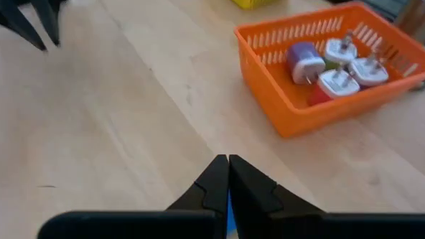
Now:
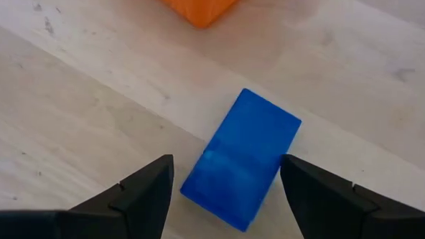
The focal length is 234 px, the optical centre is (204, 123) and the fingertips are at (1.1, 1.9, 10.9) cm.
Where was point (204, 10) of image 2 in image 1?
[291, 128]
